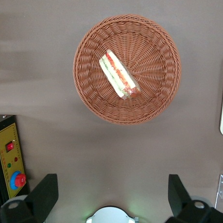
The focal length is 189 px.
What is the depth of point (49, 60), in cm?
55.6
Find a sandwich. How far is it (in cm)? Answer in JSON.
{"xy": [120, 75], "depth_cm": 46.7}
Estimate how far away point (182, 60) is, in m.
0.549
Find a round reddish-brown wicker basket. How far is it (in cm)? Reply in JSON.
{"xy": [156, 95], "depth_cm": 56.4}
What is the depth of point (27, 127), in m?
0.623
